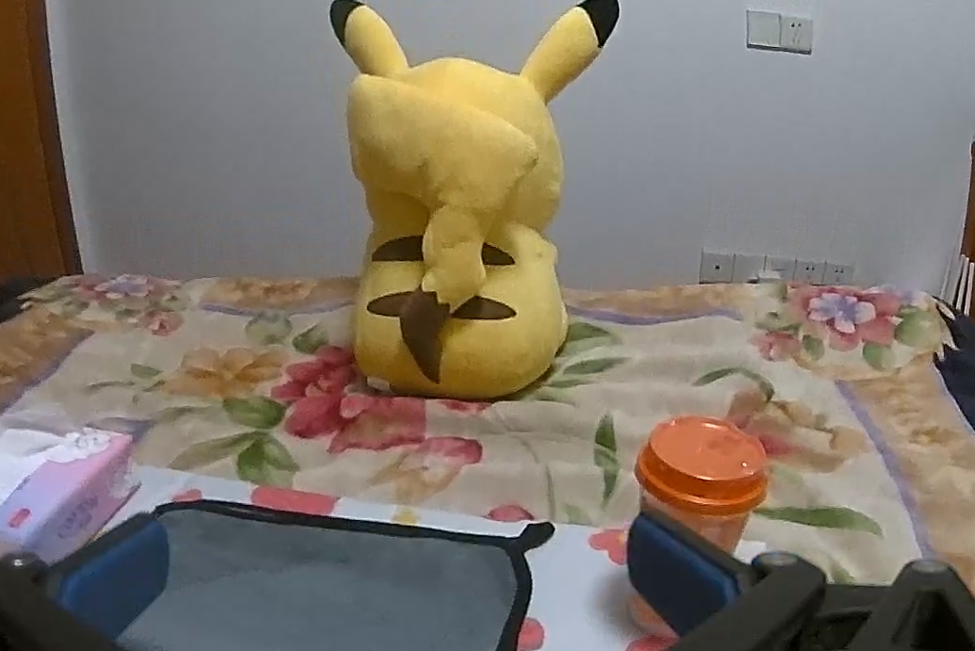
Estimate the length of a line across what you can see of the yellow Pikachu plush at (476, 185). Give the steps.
True span ~ 36.0 cm
Edge pixels: (475, 61), (480, 398)
Span in the image = sqrt((480 - 475)**2 + (398 - 61)**2) = 337 px
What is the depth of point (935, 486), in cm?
52.7
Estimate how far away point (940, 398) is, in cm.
66.2
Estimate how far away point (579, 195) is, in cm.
163.8
